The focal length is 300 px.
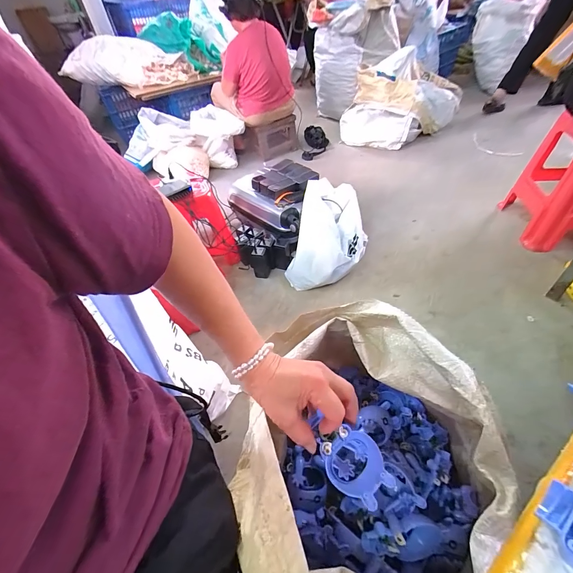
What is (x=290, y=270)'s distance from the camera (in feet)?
3.958

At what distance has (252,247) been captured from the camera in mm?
1180

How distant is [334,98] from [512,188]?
5.511ft

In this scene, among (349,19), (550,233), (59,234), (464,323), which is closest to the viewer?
(59,234)

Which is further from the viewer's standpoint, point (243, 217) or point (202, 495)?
point (243, 217)

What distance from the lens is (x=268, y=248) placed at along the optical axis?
3.960 ft

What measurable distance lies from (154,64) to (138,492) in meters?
2.498

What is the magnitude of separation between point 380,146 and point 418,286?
135.0 centimetres

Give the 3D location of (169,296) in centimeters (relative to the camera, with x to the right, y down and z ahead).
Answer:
(-13.0, 1.1, 33.0)

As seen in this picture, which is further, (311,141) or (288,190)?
(311,141)

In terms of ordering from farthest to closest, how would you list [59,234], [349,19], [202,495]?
[349,19]
[202,495]
[59,234]

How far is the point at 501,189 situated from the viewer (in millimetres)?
1424

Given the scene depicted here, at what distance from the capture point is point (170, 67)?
6.693 feet

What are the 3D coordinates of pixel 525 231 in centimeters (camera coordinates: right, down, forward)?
(100.2, -23.0, 124.2)

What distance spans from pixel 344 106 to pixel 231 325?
2.661 m

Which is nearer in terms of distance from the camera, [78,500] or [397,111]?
[78,500]

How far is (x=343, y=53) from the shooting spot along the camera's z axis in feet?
7.178

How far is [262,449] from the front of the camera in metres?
0.320

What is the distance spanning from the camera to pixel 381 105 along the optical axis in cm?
202.2

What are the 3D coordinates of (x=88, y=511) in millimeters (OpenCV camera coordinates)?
(-137, 156, 205)

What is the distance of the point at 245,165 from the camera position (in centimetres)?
201.2

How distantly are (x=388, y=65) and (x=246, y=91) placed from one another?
3.527 feet

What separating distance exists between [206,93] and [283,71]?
2.015ft
